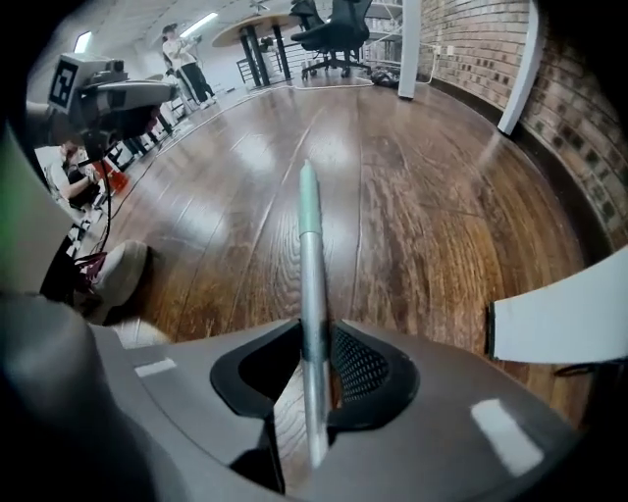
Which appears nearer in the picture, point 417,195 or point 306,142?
point 417,195

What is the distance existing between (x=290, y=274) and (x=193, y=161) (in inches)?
17.74

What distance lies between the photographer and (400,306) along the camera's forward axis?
0.332 ft

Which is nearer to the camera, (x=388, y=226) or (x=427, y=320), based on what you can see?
(x=427, y=320)

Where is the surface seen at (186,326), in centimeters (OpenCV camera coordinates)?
(-13.5, 8.2, 11.5)

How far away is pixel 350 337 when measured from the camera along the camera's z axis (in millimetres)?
82

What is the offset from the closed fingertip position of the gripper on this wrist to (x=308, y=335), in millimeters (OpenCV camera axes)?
(1, 17, 0)

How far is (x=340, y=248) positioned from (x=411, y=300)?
0.242 ft

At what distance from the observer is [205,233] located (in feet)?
0.544

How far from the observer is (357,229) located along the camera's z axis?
0.137m

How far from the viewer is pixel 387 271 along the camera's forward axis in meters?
0.115

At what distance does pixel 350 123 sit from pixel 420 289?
33.2cm

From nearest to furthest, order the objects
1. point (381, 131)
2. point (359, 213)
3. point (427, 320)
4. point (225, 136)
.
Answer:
point (427, 320) → point (359, 213) → point (381, 131) → point (225, 136)

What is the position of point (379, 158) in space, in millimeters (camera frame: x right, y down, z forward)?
(91, -128, 184)

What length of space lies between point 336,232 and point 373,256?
0.041 m

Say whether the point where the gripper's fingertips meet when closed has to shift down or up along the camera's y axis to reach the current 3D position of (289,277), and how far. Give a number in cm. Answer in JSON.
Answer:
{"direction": "up", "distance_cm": 2.7}

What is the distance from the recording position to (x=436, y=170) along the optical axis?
6.37 inches

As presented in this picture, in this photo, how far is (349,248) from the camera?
0.424ft

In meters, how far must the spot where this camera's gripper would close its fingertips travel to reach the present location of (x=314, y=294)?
0.019

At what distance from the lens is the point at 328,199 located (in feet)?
0.521

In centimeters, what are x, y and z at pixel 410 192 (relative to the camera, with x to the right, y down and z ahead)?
(11.0, -6.4, 14.9)

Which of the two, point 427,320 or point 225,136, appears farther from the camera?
point 225,136

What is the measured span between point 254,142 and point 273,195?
0.670ft

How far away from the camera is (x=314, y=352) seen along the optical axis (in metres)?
0.104

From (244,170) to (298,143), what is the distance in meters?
0.105

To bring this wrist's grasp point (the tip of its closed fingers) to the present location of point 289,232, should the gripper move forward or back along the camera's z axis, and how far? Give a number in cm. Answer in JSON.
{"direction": "forward", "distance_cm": 4.0}

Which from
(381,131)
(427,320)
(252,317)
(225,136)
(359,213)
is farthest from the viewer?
(225,136)
